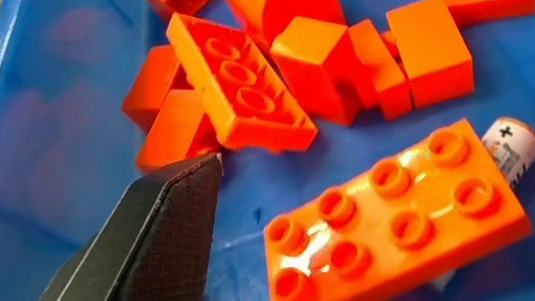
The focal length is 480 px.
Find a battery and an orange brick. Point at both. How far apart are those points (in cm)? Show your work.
Battery: at (512, 146), depth ≈ 11.9 cm
Orange brick: at (397, 226), depth ≈ 11.2 cm
Offset in the image plane ≈ 3.6 cm
Depth offset = 11.9 − 11.2 = 0.7 cm
Straight-line distance = √(offset in the image plane² + depth offset²) = √(3.6² + 0.7²) = 3.7 cm
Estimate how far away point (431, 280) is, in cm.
11.2
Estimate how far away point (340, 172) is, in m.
0.145
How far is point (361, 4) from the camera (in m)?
0.189
